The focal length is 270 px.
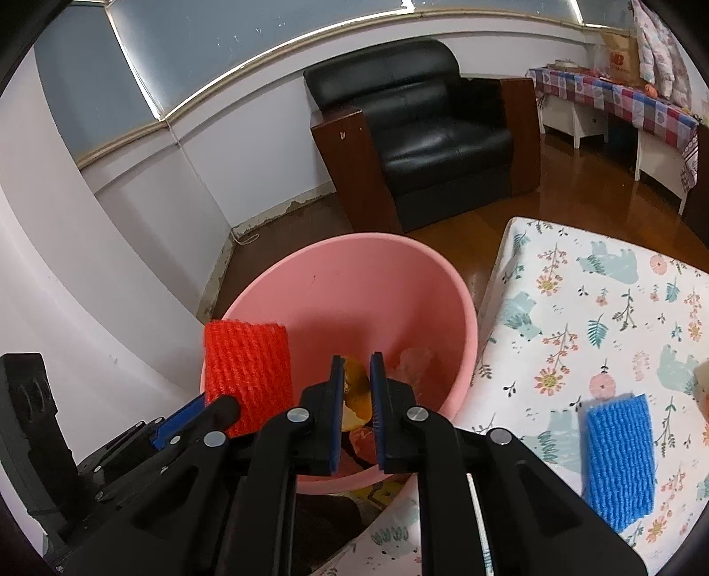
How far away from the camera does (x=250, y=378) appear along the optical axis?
0.17 m

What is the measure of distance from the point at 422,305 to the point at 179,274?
1.26 meters

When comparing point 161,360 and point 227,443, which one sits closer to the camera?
point 227,443

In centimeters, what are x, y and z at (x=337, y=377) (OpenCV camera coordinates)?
(-0.7, 3.3, 10.2)

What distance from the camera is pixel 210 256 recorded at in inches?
55.39

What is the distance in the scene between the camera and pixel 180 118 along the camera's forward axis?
3.641 ft

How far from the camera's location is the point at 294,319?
300 millimetres

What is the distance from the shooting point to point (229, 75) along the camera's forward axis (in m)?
1.02

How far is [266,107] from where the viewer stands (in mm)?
1239

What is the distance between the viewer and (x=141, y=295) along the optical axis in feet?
2.02

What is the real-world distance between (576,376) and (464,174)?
3.163ft

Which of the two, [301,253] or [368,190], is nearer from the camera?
[301,253]

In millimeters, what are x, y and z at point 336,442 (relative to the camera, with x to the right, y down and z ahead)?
(-6, 43, 71)

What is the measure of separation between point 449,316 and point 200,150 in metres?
1.77

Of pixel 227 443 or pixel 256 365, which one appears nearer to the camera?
pixel 227 443

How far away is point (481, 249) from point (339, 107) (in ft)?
2.79

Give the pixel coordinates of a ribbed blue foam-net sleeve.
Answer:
(620,461)

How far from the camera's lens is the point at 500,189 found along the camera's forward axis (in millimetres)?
983

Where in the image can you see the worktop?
(597, 310)
